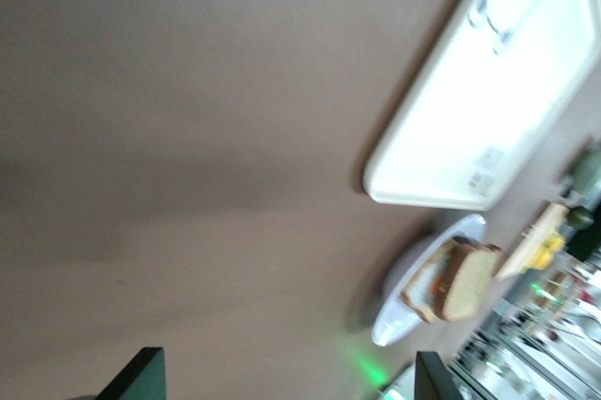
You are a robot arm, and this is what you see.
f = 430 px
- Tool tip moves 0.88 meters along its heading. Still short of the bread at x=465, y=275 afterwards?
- No
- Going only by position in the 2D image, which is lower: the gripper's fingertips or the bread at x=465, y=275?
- The gripper's fingertips
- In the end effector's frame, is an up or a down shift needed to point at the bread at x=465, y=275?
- Down
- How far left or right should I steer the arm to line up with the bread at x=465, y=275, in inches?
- Right 8.0 inches
